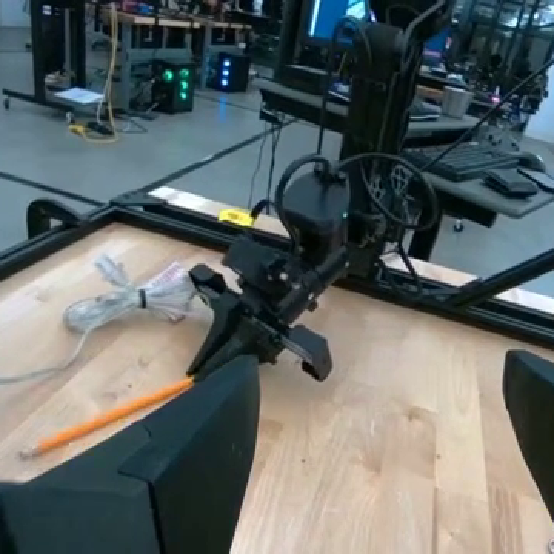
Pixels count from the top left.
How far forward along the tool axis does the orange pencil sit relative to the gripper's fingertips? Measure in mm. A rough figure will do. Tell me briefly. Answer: Looks like 228 millimetres.
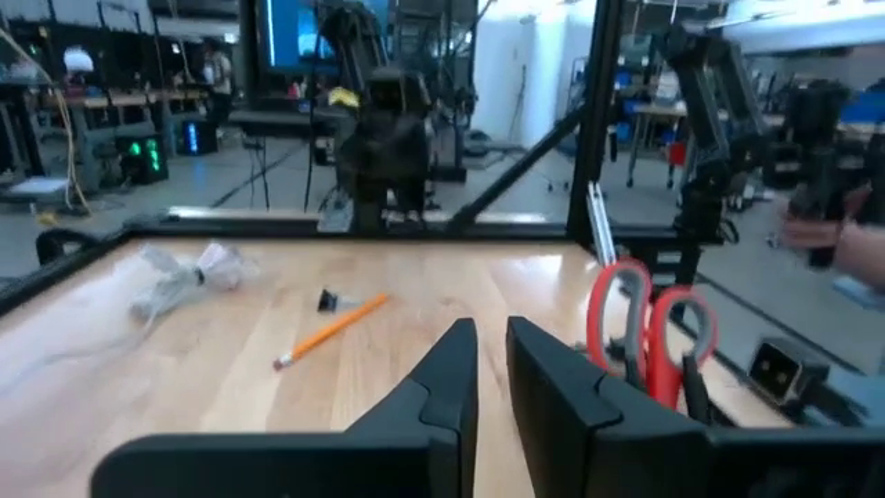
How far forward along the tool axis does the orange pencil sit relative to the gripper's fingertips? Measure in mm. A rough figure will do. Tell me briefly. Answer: Looks like 276 millimetres.
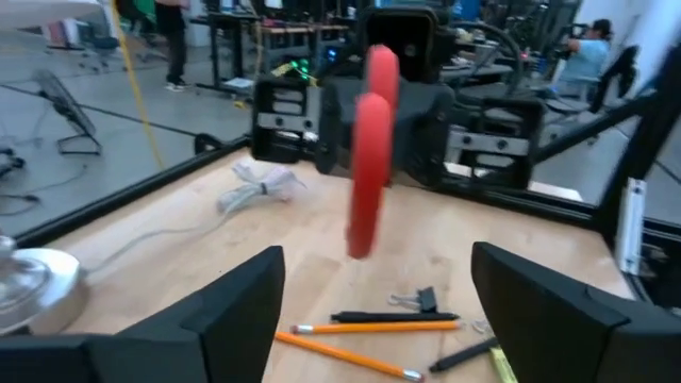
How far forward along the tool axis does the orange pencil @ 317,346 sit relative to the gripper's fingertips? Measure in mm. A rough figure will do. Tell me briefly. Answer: Looks like 169 millimetres.
